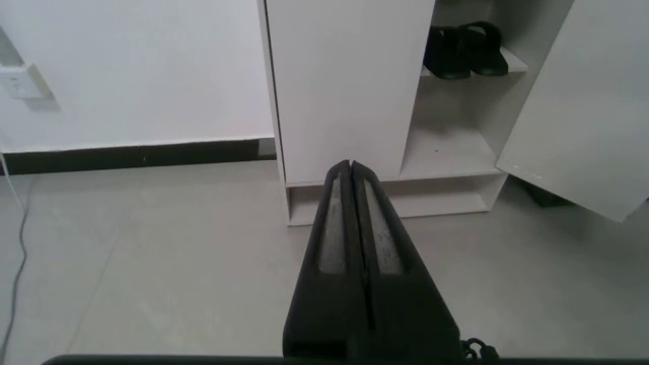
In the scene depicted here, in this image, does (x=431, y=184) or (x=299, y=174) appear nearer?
(x=299, y=174)

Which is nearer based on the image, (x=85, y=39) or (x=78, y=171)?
(x=85, y=39)

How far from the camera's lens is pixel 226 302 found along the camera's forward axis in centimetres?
73.8

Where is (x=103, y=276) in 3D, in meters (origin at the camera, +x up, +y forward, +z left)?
(-0.211, 0.784, 0.516)

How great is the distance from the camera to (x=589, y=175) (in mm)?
689

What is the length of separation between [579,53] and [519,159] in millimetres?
247

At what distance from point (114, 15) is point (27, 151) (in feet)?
1.73

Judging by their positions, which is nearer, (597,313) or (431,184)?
(597,313)

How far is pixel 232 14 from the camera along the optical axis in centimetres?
78.2

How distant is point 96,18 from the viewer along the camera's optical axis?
0.76 m

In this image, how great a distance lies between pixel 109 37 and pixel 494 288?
3.556 ft

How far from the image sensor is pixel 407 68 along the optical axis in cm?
60.0

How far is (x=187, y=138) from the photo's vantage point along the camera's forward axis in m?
1.00

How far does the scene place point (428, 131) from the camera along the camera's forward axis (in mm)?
923

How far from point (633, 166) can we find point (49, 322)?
4.014 ft

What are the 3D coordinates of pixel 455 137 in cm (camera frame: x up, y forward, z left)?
(13.5, 90.7, -36.2)

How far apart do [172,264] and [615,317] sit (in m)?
1.02

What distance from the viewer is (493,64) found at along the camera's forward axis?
68.4 centimetres

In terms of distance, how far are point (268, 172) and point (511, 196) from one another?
724 millimetres

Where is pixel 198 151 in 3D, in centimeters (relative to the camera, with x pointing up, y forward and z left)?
(10.9, 101.9, 38.0)

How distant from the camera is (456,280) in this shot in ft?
2.58
